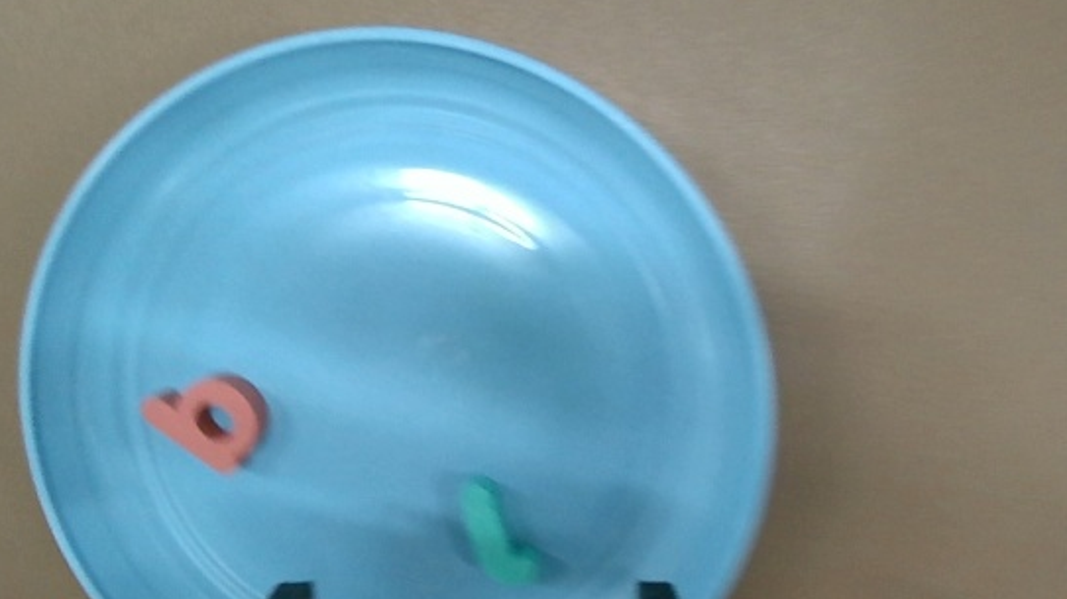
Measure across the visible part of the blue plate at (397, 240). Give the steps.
Real span ≈ 19.9 cm
Edge pixels: (63, 206), (734, 584)
Span in pixels = √((734 - 63)² + (584 - 206)²) = 770 px
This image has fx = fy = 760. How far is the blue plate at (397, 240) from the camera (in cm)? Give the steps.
Depth = focal length · real span / span in pixels = 760 · 19.9 / 770 = 19.6 cm
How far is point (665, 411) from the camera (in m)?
0.208
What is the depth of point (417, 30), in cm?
20.6
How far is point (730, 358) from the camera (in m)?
0.195
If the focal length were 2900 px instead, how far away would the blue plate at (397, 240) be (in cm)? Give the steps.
Depth = focal length · real span / span in pixels = 2900 · 19.9 / 770 = 74.9 cm
